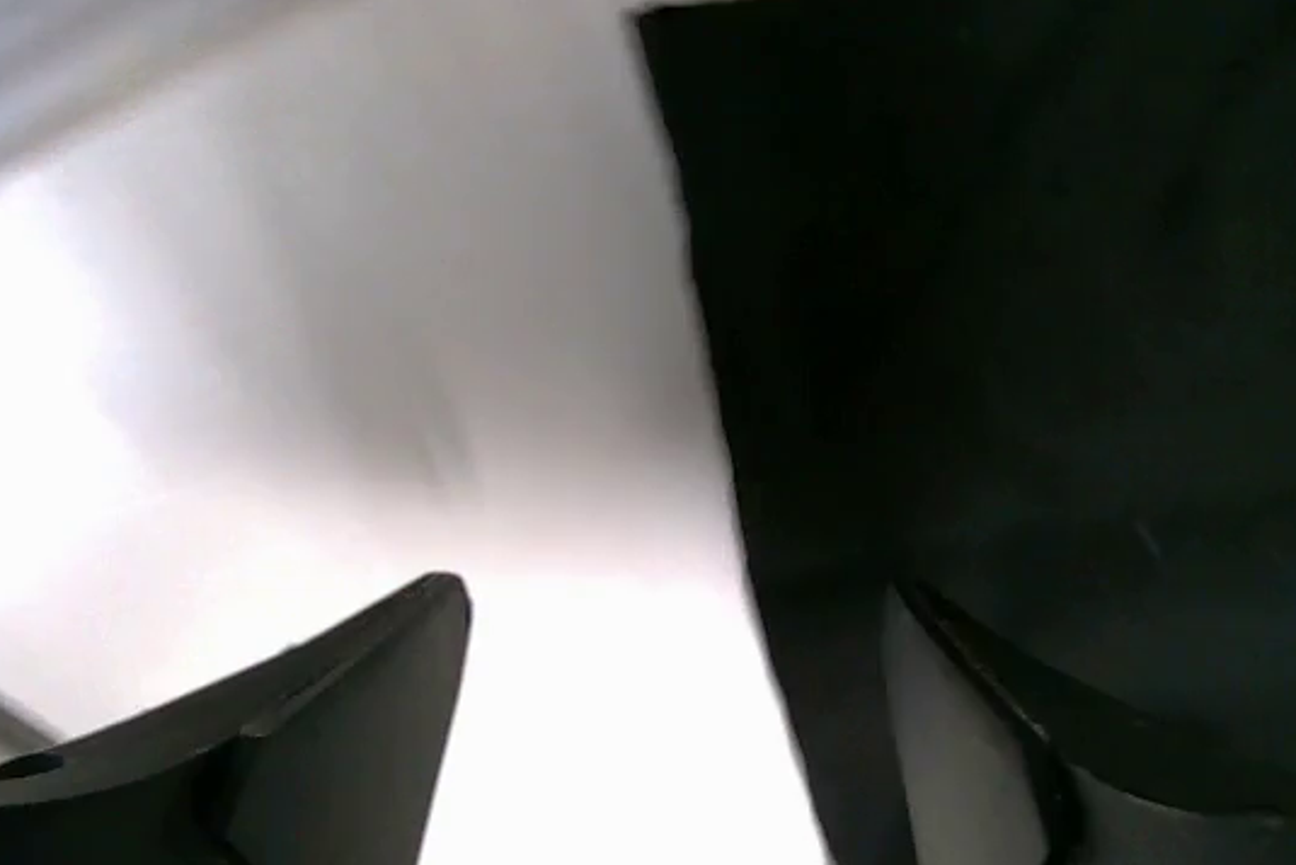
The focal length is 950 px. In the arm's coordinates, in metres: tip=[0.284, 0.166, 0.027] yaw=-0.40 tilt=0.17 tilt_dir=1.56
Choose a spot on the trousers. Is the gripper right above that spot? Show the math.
Trousers: at (1084, 313)
Going straight down, the gripper lands at: (681, 508)
Error right in the picture: about 0.057 m
Error up in the picture: about 0.043 m
Picture right, in the arm's axes = (cos(yaw), sin(yaw)) = (cos(-0.40), sin(-0.40)) = (0.921, -0.389)
Picture up, in the arm's axes = (-sin(yaw), cos(yaw)) = (0.389, 0.921)
Move = error right * picture right + error up * picture up = 0.057 * (0.921, -0.389) + 0.043 * (0.389, 0.921) = (0.069, 0.017) m
Target = tip + move = (0.284, 0.166) + (0.069, 0.017) = (0.353, 0.183) m
Distance to move = sqrt(0.069^2 + 0.017^2) = 0.071 m
Lined up (within 0.02 m)? 0.071 >= 0.02, so no
